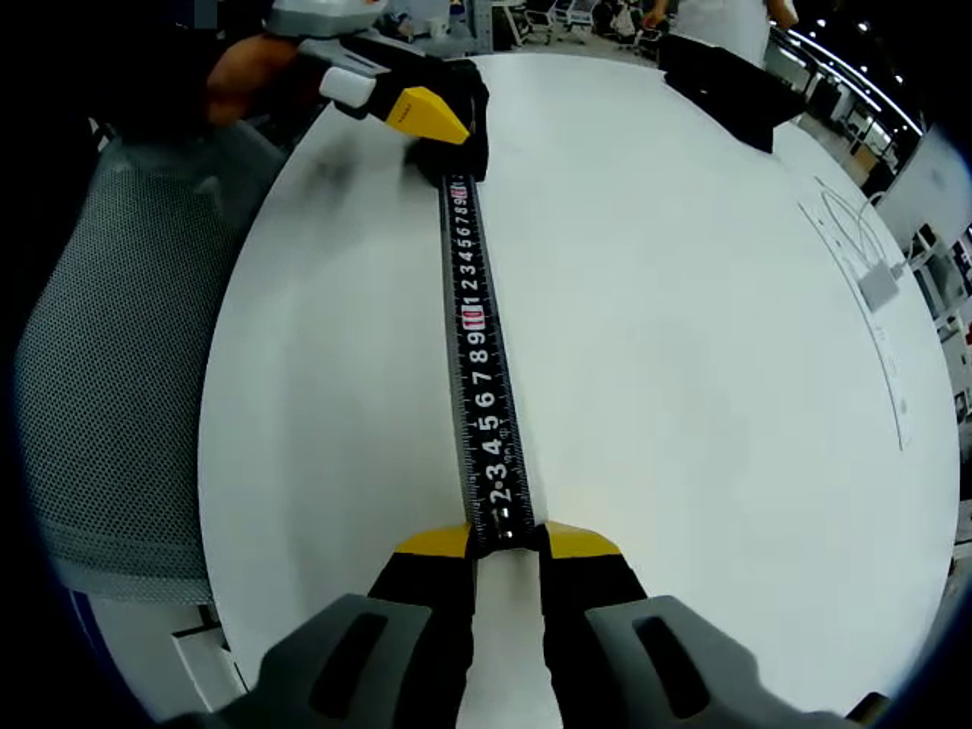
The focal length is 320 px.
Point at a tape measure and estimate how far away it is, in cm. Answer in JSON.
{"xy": [483, 410], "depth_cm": 12.9}
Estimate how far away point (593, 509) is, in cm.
12.7
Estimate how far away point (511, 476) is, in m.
0.121
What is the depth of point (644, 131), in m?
0.237
